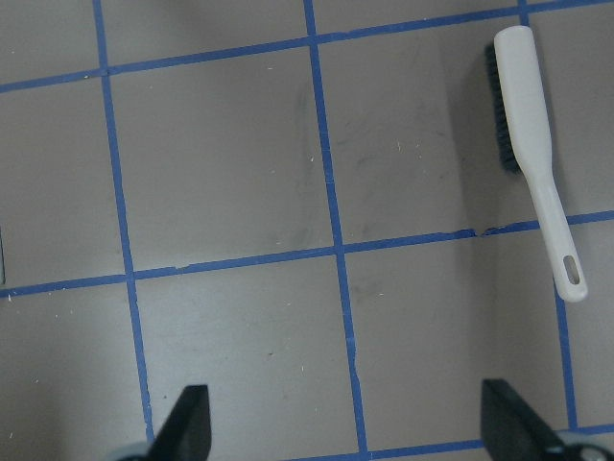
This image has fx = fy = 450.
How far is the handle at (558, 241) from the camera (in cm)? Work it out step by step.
Real size ≈ 12.4 cm
Edge pixels: (541, 176), (575, 302)
Apparent size = √((575 − 541)² + (302 − 176)²) = 131 px
Distance from the camera = focal length × real size ÷ apparent size = 450 × 12.4 ÷ 131 = 42.6 cm
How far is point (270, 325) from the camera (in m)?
0.511
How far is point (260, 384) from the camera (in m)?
0.513
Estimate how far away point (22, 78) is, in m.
0.515
